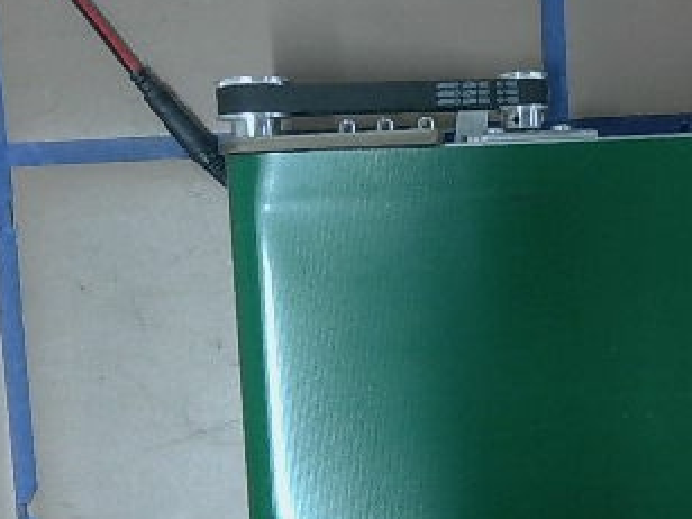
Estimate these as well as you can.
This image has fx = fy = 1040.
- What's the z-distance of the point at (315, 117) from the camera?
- Approximately 389 mm
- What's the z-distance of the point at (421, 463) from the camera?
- Approximately 377 mm
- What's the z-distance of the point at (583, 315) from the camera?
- Approximately 369 mm
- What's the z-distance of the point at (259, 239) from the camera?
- Approximately 377 mm
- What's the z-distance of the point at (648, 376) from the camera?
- Approximately 368 mm
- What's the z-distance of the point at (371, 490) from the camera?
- Approximately 380 mm
